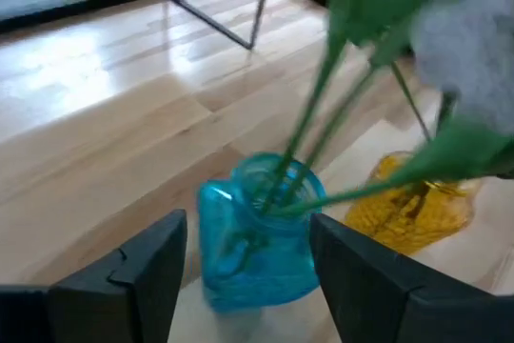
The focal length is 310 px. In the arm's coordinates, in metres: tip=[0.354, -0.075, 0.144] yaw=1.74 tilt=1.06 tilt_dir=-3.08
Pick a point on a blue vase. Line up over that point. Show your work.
Blue vase: pixel (260, 239)
Where the gripper would land: (217, 299)
Error right in the picture ≈ 0.015 m
Error up in the picture ≈ 0.018 m
Picture right, in the arm's axes = (cos(yaw), sin(yaw)) = (cos(1.74), sin(1.74)) = (-0.168, 0.986)
Picture up, in the arm's axes = (-sin(yaw), cos(yaw)) = (-0.986, -0.168)
Move = error right × picture right + error up × picture up = 0.015 × (-0.168, 0.986) + 0.018 × (-0.986, -0.168) = (-0.020, 0.012) m
Goal = tip + move = (0.354, -0.075) + (-0.020, 0.012) = (0.334, -0.063) m
Distance to move = √((-0.020)² + 0.012²) = 0.023 m
Lined up before moving (within 0.02 m)? 0.023 ≥ 0.02, so no
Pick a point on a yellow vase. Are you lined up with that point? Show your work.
Yellow vase: pixel (413, 204)
Where the gripper would land: (217, 299)
Error right in the picture ≈ 0.145 m
Error up in the picture ≈ 0.074 m
Picture right, in the arm's axes = (cos(yaw), sin(yaw)) = (cos(1.74), sin(1.74)) = (-0.168, 0.986)
Picture up, in the arm's axes = (-sin(yaw), cos(yaw)) = (-0.986, -0.168)
Move = error right × picture right + error up × picture up = 0.145 × (-0.168, 0.986) + 0.074 × (-0.986, -0.168) = (-0.097, 0.131) m
Goal = tip + move = (0.354, -0.075) + (-0.097, 0.131) = (0.257, 0.056) m
Distance to move = √((-0.097)² + 0.131²) = 0.163 m
Lined up (within 0.02 m)? 0.163 ≥ 0.02, so no
